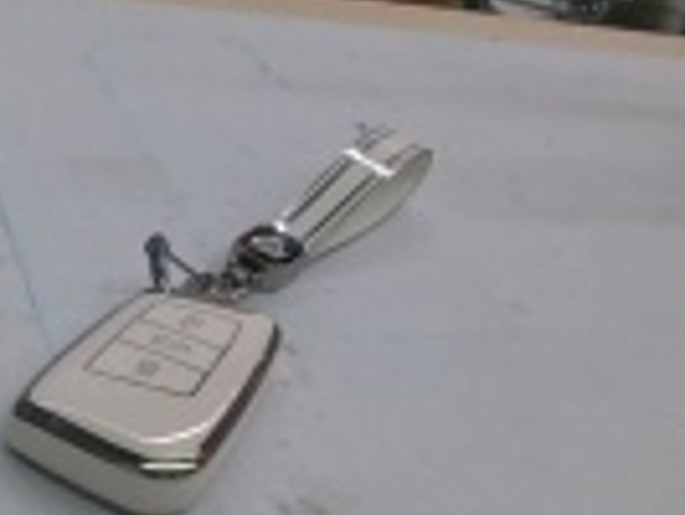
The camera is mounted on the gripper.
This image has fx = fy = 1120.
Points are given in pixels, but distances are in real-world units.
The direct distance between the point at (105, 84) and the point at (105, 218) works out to eighty-four millimetres.
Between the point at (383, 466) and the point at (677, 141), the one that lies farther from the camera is the point at (677, 141).
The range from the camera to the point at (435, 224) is three hundred sixty-three millimetres.
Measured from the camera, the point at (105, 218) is three hundred three millimetres away.
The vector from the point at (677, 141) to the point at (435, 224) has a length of one hundred seventy-one millimetres.
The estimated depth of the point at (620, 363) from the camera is three hundred twenty-nine millimetres.
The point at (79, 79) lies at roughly three hundred sixty-seven millimetres from the camera.
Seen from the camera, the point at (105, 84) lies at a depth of three hundred seventy millimetres.
